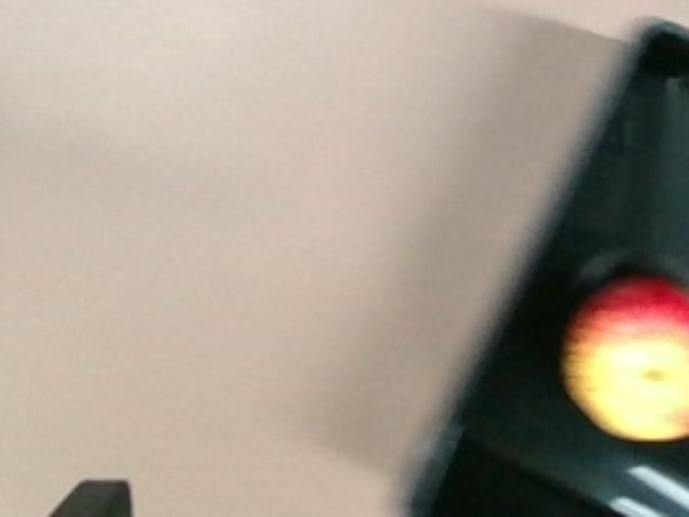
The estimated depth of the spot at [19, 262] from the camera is 22.4in.
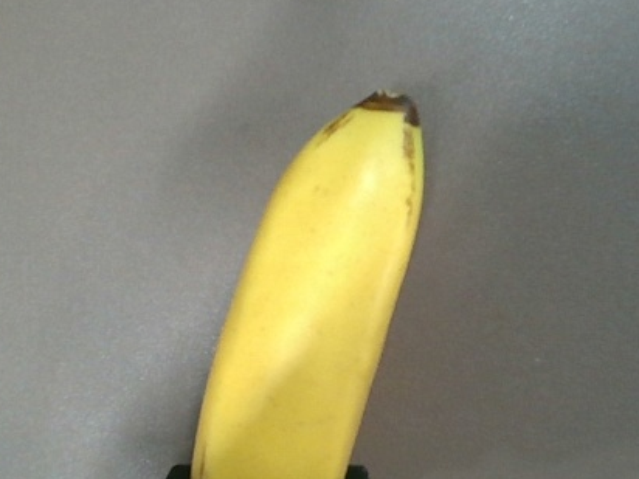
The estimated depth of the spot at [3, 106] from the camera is 6.7in.
